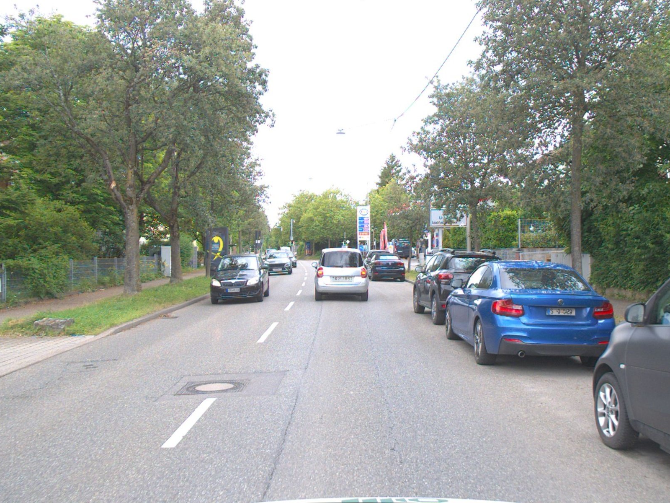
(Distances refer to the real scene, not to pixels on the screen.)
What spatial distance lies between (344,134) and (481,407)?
33686 millimetres

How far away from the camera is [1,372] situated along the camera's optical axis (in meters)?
9.65

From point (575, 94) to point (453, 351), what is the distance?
17.8 feet

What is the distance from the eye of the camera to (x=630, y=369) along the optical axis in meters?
5.21

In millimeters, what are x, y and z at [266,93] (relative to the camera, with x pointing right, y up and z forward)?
(-2175, 4825, 21769)

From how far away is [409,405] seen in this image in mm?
6835

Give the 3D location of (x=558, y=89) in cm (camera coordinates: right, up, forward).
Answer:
(412, 284, 1230)

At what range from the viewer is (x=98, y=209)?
33.9 metres

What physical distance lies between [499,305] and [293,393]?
10.1 ft

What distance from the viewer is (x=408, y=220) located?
137 ft

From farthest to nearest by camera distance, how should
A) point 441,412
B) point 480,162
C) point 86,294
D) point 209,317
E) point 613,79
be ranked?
1. point 86,294
2. point 480,162
3. point 209,317
4. point 613,79
5. point 441,412

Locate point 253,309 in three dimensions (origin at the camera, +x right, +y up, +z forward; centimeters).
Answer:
(-222, -151, 1866)

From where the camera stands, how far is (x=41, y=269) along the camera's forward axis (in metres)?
21.1

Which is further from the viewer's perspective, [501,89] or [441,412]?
[501,89]

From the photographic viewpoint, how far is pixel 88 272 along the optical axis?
2582cm

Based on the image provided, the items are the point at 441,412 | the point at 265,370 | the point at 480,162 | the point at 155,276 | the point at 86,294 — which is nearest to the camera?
the point at 441,412

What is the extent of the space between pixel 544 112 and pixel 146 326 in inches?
384

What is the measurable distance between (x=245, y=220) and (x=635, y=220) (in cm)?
3184

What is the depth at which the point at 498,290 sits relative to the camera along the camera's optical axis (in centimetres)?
926

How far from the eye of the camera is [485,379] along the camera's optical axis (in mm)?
8175

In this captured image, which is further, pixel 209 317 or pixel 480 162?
pixel 480 162

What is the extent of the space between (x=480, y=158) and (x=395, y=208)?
17969mm

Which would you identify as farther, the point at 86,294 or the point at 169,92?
the point at 86,294
